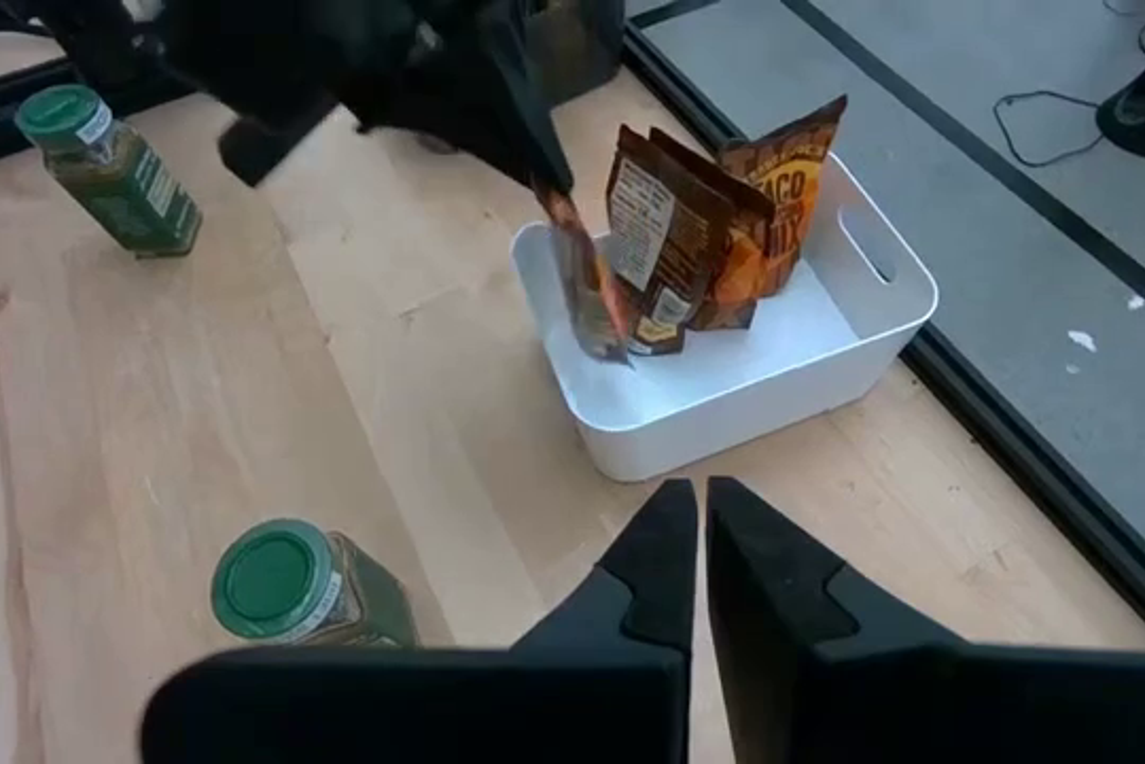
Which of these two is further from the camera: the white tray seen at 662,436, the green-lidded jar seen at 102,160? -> the green-lidded jar
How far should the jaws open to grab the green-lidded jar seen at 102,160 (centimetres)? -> approx. 5.5 cm
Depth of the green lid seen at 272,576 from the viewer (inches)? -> approx. 10.0 in
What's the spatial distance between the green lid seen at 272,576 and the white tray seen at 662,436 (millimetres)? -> approx. 178 mm
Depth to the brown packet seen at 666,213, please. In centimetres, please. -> approx. 35.3 cm
